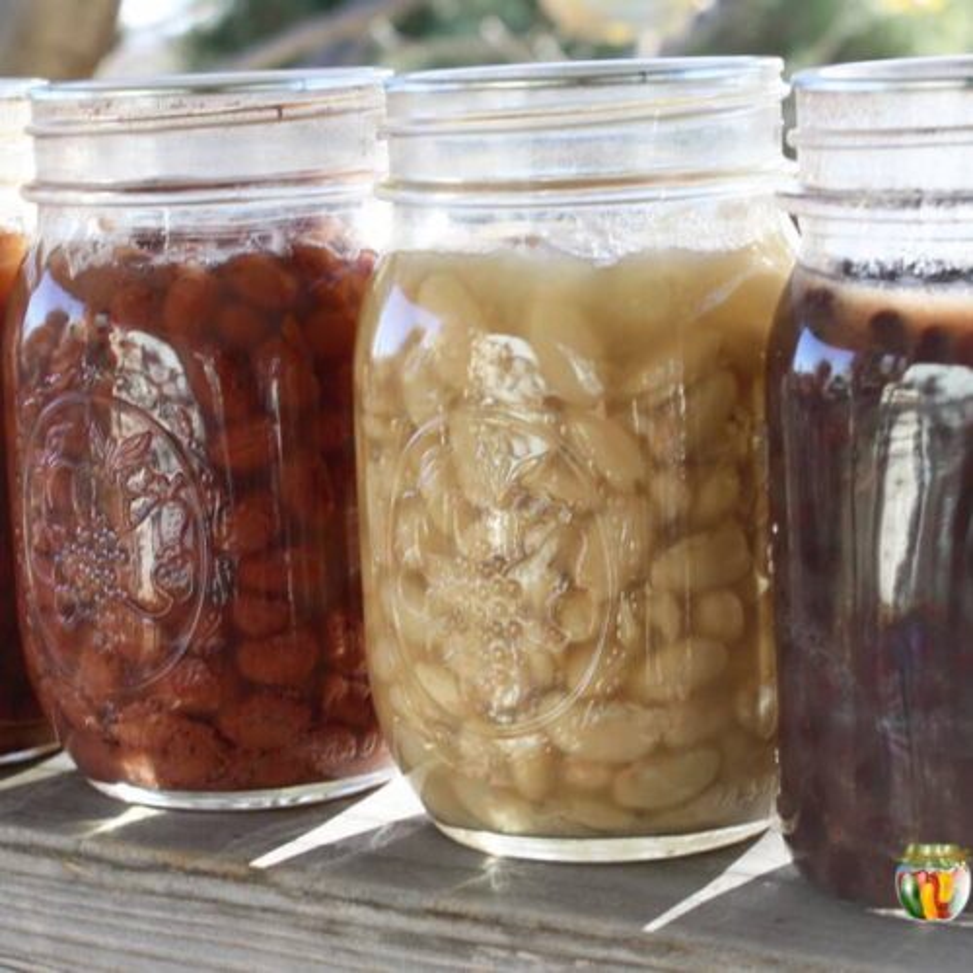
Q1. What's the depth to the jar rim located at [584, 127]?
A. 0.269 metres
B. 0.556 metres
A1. B

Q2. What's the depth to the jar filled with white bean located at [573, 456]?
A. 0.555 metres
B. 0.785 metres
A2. A

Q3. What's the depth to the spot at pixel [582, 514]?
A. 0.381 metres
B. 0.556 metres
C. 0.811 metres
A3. B

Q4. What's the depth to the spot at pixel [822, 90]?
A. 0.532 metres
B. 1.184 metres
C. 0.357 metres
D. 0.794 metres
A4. A

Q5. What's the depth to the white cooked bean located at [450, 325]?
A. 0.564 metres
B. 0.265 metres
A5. A

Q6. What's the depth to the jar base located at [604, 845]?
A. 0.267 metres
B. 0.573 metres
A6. B

